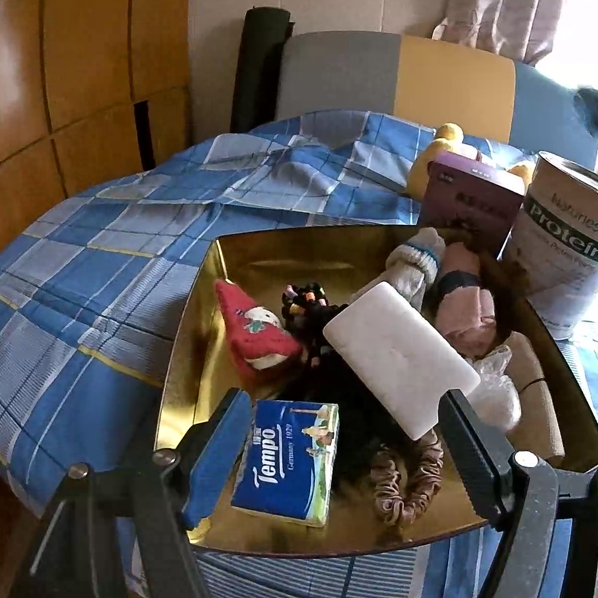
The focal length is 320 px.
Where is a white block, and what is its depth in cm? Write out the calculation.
Position in the image: (385, 341)
Edge pixels: (367, 386), (434, 329)
Apparent size = sqrt((434 - 367)**2 + (386 - 329)**2) = 88 px
Physical size ~ 5.6 cm
Distance = focal length * physical size / apparent size = 320 * 5.6 / 88 = 20.4 cm
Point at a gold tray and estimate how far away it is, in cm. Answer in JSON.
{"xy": [342, 259], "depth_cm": 33.6}
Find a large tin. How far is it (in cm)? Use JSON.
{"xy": [576, 220], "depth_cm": 21.3}
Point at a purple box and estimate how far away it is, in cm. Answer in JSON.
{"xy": [469, 195], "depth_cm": 30.0}
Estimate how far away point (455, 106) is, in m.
0.789
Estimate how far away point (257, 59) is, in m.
0.832
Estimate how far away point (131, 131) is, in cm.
79.8
